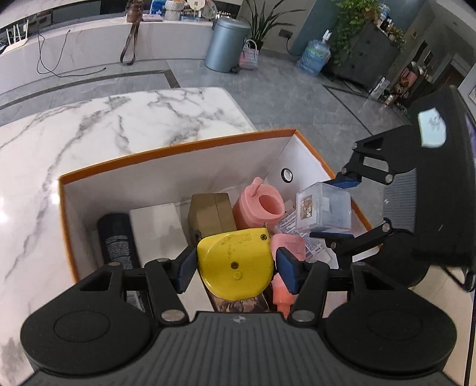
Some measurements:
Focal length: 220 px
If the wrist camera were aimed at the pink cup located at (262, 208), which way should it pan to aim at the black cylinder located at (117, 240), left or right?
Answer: left
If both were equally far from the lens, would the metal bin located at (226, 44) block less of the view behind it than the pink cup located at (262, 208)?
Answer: no
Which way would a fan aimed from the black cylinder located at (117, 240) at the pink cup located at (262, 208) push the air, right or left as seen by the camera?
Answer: right
